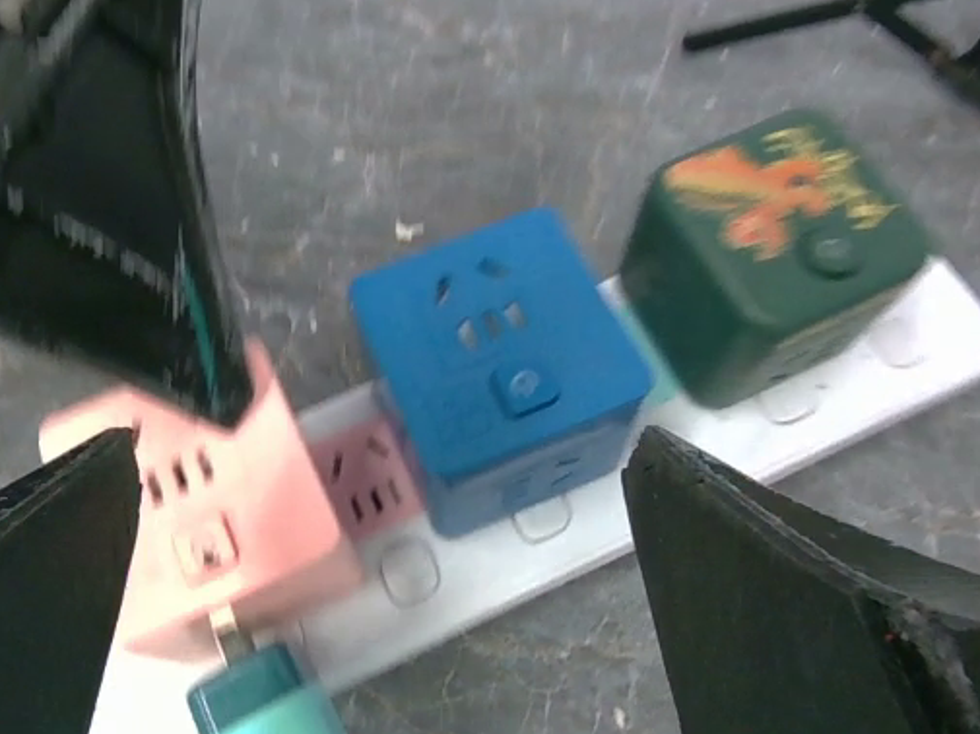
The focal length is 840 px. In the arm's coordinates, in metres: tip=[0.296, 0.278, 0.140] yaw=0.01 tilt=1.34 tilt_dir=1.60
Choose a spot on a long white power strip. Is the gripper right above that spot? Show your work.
Long white power strip: pixel (445, 581)
Where the gripper would land: (412, 564)
Error right in the picture ≈ 0.009 m
Error up in the picture ≈ -0.004 m
Picture right, in the arm's axes = (cos(yaw), sin(yaw)) = (cos(0.01), sin(0.01)) = (1.000, 0.010)
Picture up, in the arm's axes = (-sin(yaw), cos(yaw)) = (-0.010, 1.000)
Move = error right * picture right + error up * picture up = 0.009 * (1.000, 0.010) + (-0.004) * (-0.010, 1.000) = (0.009, -0.004) m
Goal = tip + move = (0.296, 0.278) + (0.009, -0.004) = (0.305, 0.274) m
Length of the move = sqrt(0.009^2 + (-0.004)^2) = 0.010 m
Lined up (within 0.02 m)? 0.010 < 0.02, so yes
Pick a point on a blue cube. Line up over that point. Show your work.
Blue cube: pixel (513, 367)
Where the gripper would land: (412, 564)
Error right in the picture ≈ 0.027 m
Error up in the picture ≈ 0.033 m
Picture right, in the arm's axes = (cos(yaw), sin(yaw)) = (cos(0.01), sin(0.01)) = (1.000, 0.010)
Picture up, in the arm's axes = (-sin(yaw), cos(yaw)) = (-0.010, 1.000)
Move = error right * picture right + error up * picture up = 0.027 * (1.000, 0.010) + 0.033 * (-0.010, 1.000) = (0.027, 0.033) m
Goal = tip + move = (0.296, 0.278) + (0.027, 0.033) = (0.323, 0.311) m
Length of the move = sqrt(0.027^2 + 0.033^2) = 0.043 m
Lined up to begin with (within 0.02 m)? 0.043 >= 0.02, so no
